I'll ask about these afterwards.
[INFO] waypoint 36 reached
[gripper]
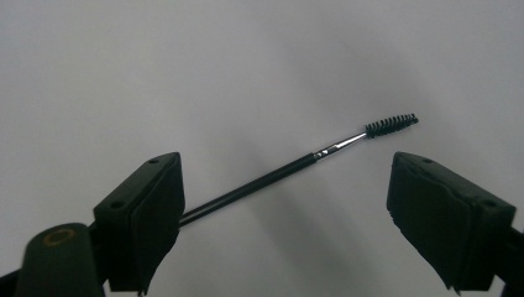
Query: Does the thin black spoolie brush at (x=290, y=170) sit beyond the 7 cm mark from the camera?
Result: yes
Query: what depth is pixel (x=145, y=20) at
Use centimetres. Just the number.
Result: 15.5
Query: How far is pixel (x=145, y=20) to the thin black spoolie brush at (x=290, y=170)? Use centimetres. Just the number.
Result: 12.0
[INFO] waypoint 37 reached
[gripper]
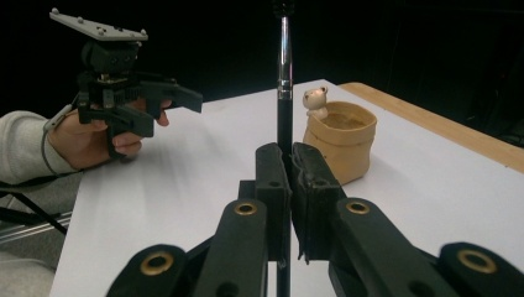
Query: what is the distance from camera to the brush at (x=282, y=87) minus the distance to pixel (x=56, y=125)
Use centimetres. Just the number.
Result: -22.6
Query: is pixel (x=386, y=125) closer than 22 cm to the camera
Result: no
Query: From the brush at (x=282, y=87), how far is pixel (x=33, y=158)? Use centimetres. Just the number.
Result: 36.9
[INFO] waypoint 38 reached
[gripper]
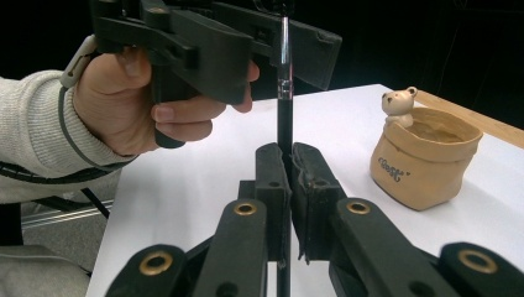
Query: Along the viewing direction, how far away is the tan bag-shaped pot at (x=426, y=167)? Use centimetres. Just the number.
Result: 23.4
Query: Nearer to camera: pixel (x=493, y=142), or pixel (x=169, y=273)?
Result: pixel (x=169, y=273)
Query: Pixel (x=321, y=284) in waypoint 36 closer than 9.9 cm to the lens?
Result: no
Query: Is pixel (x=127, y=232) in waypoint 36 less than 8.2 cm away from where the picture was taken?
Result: yes
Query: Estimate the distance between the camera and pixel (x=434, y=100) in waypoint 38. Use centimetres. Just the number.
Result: 54.0
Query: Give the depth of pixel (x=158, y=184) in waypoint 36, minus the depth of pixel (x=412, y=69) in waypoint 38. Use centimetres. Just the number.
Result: -116.7
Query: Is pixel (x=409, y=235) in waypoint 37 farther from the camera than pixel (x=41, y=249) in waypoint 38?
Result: no
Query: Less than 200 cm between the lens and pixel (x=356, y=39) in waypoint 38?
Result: yes
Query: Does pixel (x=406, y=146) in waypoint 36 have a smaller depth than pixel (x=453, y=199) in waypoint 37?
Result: yes
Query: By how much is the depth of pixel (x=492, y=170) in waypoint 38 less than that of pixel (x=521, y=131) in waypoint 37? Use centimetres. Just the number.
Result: 132.7
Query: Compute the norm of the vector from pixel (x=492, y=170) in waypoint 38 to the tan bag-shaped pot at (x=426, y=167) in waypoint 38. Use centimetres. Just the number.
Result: 14.6
